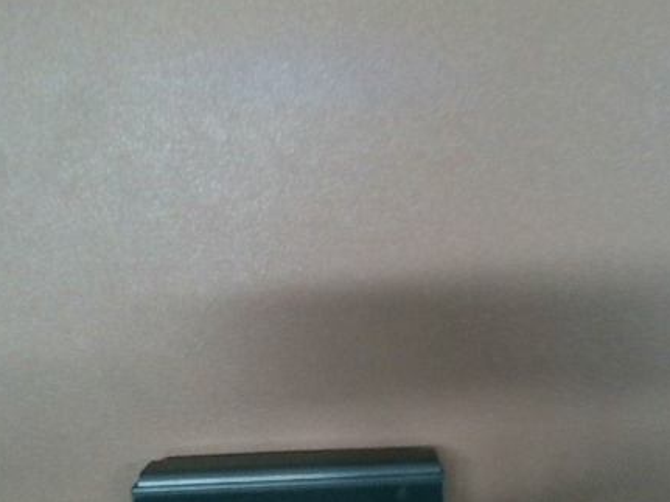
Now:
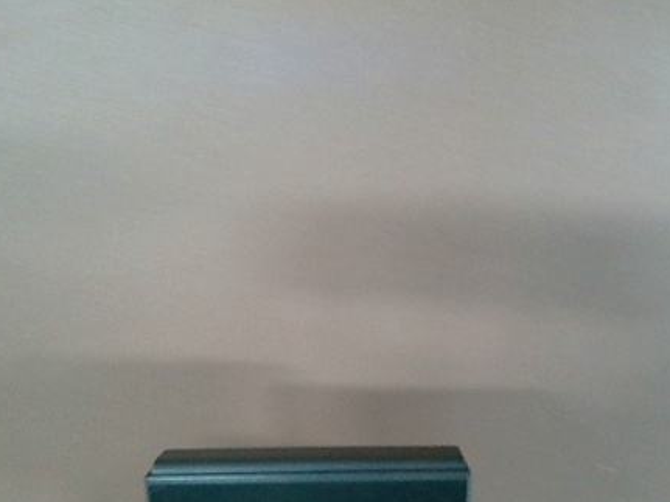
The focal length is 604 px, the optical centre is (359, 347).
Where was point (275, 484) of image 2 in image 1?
moved
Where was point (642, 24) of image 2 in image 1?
out of view
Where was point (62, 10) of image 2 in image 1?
out of view
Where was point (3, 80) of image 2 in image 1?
out of view
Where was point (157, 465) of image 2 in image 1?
moved
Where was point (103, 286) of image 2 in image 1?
out of view
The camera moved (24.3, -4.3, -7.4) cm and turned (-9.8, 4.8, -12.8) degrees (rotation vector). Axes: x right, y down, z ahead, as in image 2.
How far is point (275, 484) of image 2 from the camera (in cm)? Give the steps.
Same point in image 1: it moved, so can't triangulate
Depth by eye ≈ 13.1 cm
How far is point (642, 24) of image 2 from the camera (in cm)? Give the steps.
Same point in image 1: out of view, so can't triangulate
Depth by eye ≈ 18.7 cm
